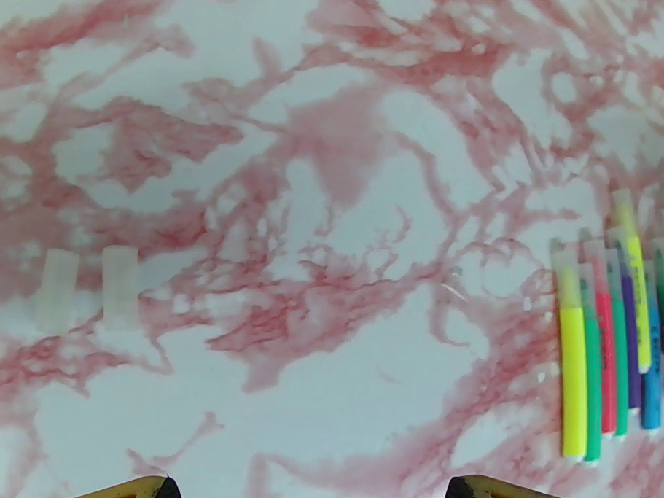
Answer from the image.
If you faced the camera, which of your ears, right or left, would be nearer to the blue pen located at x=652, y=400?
left
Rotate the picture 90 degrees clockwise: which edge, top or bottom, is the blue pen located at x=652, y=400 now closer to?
bottom
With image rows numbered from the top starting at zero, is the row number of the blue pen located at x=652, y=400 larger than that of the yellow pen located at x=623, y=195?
yes
